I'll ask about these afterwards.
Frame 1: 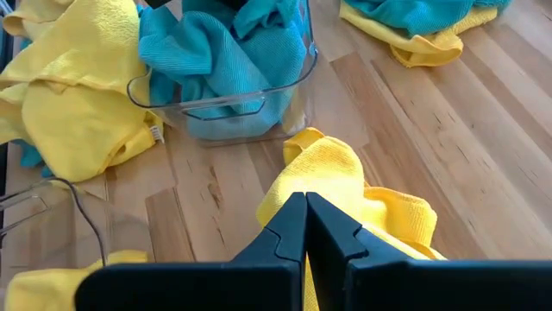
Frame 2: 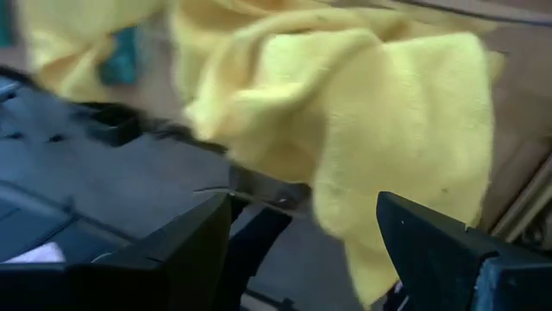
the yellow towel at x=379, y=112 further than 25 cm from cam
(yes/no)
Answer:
No.
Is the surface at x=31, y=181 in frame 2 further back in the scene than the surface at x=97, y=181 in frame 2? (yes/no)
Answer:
Yes.
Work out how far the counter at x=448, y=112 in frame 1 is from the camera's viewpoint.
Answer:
About 29.8 cm.
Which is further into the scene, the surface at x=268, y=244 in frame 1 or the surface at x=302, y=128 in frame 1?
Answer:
The surface at x=302, y=128 in frame 1.
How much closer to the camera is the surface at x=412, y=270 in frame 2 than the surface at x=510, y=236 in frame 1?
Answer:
16.3 cm.
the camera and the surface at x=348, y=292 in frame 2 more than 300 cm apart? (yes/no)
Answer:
No.
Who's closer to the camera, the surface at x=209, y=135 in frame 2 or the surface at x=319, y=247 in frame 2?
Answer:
The surface at x=209, y=135 in frame 2.
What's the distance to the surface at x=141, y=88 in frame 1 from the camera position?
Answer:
About 29.9 cm.
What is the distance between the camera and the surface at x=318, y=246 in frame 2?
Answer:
About 148.1 cm.
